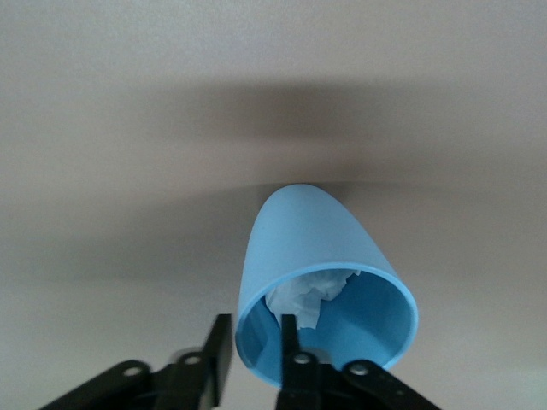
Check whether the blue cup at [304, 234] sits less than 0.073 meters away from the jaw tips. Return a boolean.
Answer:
True
